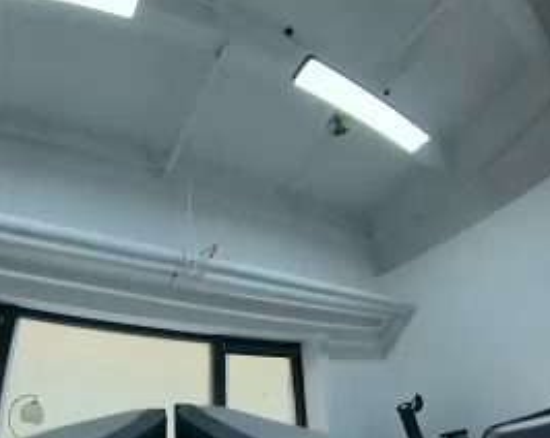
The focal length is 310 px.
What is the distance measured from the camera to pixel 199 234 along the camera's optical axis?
8.140ft

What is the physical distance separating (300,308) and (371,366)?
1078 millimetres

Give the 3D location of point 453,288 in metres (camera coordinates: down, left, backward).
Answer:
(0.621, -1.774, -3.043)

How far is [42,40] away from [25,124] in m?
0.731

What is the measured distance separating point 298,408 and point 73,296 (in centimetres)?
223.2

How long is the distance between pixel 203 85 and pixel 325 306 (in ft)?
6.824

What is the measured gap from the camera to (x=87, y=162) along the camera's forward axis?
2.205 metres

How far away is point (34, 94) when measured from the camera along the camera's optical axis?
6.214ft

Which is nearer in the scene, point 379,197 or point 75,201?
point 75,201

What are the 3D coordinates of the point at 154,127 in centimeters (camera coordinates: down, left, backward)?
(-80.6, 97.6, -247.6)

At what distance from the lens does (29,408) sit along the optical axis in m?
1.073

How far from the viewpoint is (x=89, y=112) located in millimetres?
2193

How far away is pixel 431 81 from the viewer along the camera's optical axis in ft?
8.836

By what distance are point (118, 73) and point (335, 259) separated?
106.26 inches

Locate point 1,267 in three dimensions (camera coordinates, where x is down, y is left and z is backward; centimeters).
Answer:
(28.3, 174.5, -148.3)

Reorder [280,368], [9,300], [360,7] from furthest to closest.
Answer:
[280,368], [360,7], [9,300]

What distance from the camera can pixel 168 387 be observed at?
2.093m

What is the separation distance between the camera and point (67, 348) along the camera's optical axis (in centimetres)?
176.1

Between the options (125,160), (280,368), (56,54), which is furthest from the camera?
(280,368)

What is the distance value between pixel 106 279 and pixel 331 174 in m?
2.451

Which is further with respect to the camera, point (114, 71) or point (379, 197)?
point (379, 197)

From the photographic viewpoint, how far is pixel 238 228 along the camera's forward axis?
109.91 inches
